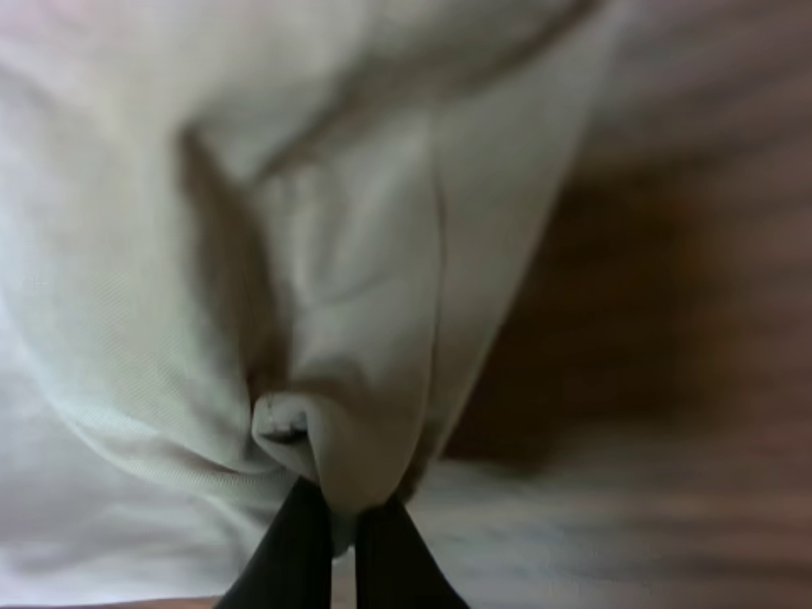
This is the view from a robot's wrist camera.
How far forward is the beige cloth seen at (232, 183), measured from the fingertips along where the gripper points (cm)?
The beige cloth is 3.2 centimetres ahead.

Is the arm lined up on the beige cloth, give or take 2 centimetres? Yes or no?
No

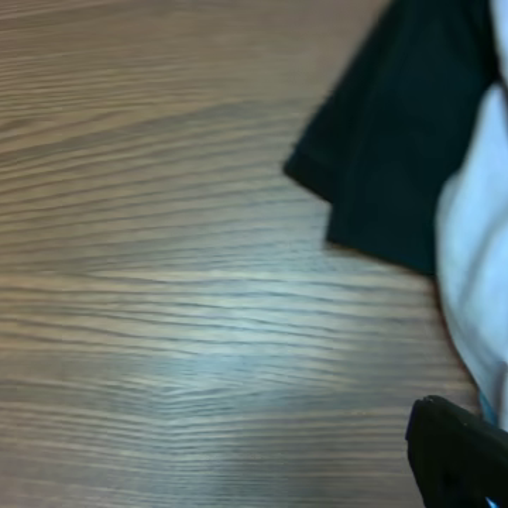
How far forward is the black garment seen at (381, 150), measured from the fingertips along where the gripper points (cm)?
The black garment seen at (381, 150) is 20.8 centimetres ahead.

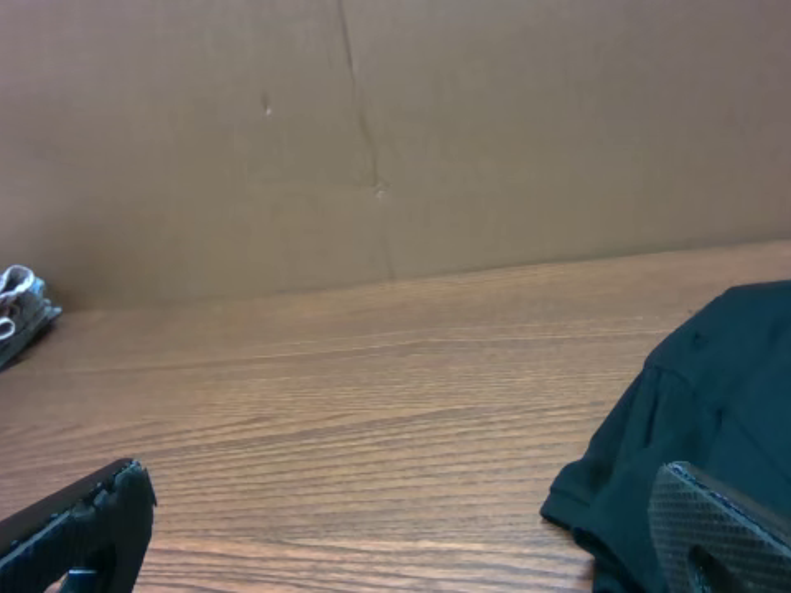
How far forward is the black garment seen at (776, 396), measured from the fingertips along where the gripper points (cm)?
The black garment is 19.7 centimetres ahead.

